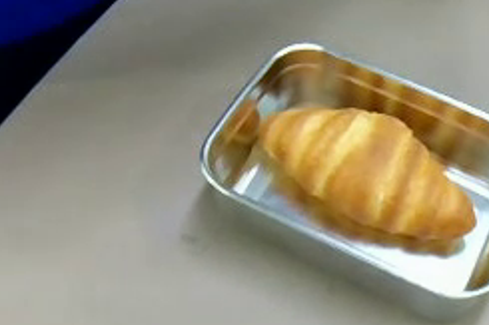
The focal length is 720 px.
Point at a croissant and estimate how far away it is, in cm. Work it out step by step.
Position in the image: (358, 158)
Endpoints: (270, 118), (473, 219)
Apparent span = √((473 − 270)² + (219 − 118)²) = 227 px
Actual span ≈ 14.3 cm
Distance = focal length × actual span ÷ apparent span = 720 × 14.3 ÷ 227 = 45.4 cm
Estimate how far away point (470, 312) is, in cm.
43.2
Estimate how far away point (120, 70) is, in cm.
49.9
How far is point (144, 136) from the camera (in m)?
0.472
